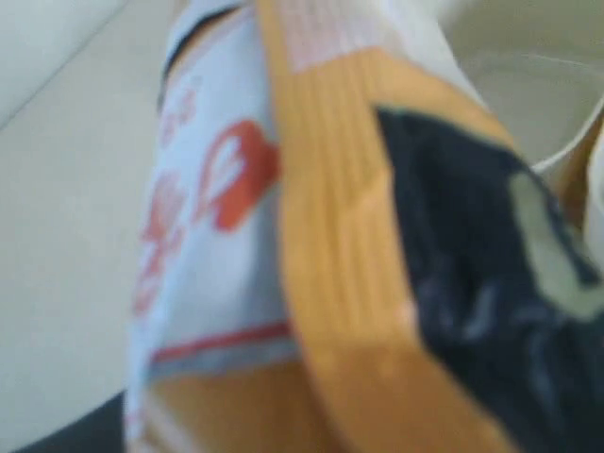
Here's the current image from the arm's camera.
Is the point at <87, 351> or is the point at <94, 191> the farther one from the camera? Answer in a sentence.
Between the point at <87, 351> and the point at <94, 191>, the object deeper in the scene is the point at <94, 191>.

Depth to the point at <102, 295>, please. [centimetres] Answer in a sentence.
The point at <102, 295> has a depth from the camera of 54.1cm.

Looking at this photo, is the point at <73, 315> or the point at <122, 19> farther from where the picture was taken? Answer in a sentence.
Between the point at <73, 315> and the point at <122, 19>, the greater distance from the camera belongs to the point at <122, 19>.

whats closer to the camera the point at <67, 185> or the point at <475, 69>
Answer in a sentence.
Between the point at <475, 69> and the point at <67, 185>, the nearer to the camera turns out to be the point at <475, 69>.

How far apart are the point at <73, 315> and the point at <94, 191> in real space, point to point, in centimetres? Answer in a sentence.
The distance from the point at <73, 315> to the point at <94, 191> is 18.5cm.

